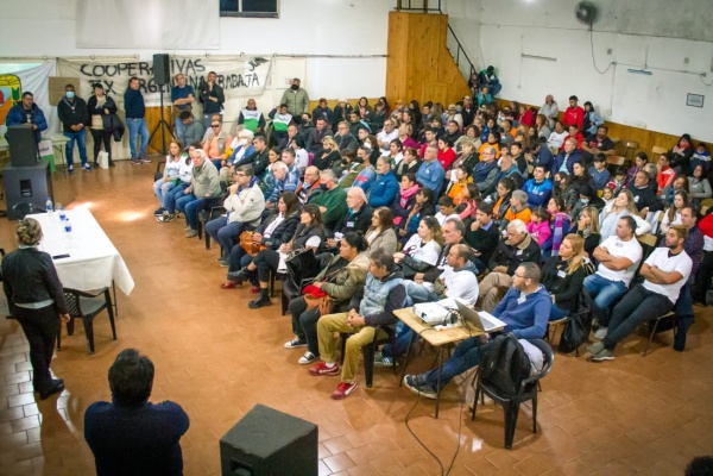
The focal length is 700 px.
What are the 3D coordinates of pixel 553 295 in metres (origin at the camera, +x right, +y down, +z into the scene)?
(1.68, 0.49, 5.97)

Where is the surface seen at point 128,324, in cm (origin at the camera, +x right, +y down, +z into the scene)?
(-213, 81, 657)

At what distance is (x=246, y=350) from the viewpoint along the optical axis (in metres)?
6.14

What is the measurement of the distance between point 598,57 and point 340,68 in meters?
5.35

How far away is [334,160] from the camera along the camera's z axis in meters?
9.82

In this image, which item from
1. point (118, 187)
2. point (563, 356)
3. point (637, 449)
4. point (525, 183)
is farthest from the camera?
point (118, 187)

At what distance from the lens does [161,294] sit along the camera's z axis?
7234 millimetres

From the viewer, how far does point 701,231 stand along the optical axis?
7418 mm

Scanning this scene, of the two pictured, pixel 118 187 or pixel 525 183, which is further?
pixel 118 187

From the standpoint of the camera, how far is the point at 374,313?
5387 millimetres

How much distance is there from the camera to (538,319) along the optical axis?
16.5 feet

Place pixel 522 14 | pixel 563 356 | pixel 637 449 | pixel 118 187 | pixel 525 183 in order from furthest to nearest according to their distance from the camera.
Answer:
pixel 522 14
pixel 118 187
pixel 525 183
pixel 563 356
pixel 637 449

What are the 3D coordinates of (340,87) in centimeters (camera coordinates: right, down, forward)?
(-35, -326, 1520)

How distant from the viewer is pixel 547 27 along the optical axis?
1356 cm

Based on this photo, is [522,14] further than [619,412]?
Yes

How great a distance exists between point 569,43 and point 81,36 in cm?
886

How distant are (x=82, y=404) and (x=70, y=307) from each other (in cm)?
96

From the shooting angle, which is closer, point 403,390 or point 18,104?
point 403,390

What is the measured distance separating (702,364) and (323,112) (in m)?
9.21

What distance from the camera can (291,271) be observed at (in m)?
6.48

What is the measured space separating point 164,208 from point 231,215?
6.71 ft

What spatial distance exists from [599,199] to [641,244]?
3.81 ft

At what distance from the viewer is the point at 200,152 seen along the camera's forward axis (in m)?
8.65
